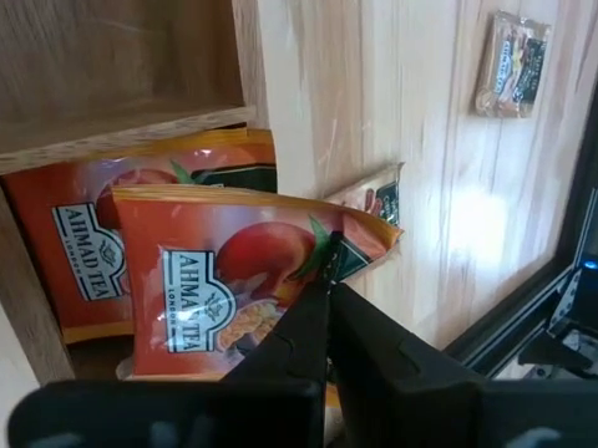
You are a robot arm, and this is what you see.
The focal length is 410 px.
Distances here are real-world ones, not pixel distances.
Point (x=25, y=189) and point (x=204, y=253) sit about 44 mm from each other.
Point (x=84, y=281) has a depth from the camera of 105 mm.
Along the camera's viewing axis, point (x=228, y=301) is 100 mm out.
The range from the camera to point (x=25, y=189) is 91 mm.
